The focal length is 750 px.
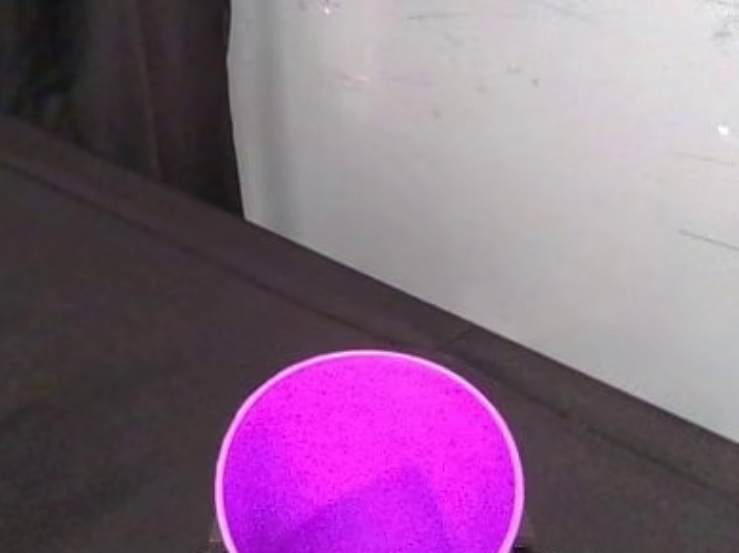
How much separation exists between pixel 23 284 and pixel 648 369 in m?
0.534

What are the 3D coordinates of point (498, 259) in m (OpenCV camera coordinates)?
(0.128, -0.017, 0.758)

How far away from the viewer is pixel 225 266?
495 millimetres

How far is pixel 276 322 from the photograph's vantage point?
0.444m

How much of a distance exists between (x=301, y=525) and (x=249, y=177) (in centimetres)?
83.2

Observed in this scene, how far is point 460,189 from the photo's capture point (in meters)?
0.751

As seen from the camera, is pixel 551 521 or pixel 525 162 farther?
pixel 525 162

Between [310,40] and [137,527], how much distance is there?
0.603 m

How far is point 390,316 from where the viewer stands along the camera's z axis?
0.447 meters

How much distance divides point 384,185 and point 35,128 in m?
0.361

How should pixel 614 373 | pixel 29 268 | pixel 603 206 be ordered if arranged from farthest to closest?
pixel 614 373, pixel 603 206, pixel 29 268

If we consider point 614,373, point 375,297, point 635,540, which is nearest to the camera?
point 635,540

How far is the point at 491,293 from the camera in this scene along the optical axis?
0.786 m

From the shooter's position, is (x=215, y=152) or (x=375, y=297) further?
(x=215, y=152)

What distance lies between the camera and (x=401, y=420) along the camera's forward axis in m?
0.177

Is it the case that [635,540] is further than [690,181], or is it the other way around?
[690,181]

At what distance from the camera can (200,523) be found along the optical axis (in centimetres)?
32.3

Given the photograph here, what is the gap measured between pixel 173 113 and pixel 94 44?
0.107m

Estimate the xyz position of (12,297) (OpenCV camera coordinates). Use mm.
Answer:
(-230, 13, 466)

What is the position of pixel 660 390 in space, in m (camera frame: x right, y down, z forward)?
(0.264, 0.104, 0.698)

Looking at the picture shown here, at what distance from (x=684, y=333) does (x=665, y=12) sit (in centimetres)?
26.5

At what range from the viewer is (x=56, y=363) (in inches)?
16.21

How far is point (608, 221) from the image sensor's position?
0.656 metres
